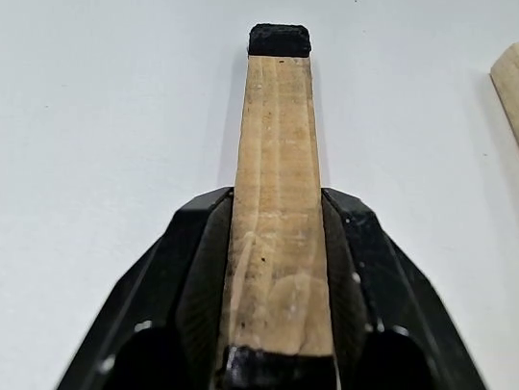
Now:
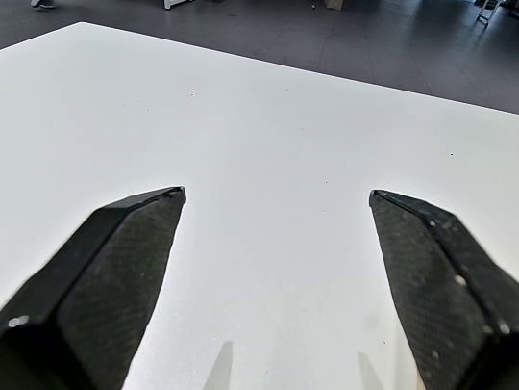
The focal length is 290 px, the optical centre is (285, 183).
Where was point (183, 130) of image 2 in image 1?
out of view
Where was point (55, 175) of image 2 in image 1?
out of view
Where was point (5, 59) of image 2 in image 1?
out of view
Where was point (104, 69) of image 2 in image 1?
out of view
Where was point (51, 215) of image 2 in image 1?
out of view
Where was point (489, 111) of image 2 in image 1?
out of view
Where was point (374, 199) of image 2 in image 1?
on the gripper
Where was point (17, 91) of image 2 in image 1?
out of view
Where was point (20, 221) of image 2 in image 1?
out of view
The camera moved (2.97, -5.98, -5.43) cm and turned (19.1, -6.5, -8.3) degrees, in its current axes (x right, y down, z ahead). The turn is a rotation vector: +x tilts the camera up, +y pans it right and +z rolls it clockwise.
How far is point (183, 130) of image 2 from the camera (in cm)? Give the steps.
In image 1: out of view, so can't triangulate
Depth by eye ≈ 26.2 cm
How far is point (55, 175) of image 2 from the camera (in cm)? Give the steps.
In image 1: out of view, so can't triangulate
Depth by eye ≈ 20.3 cm
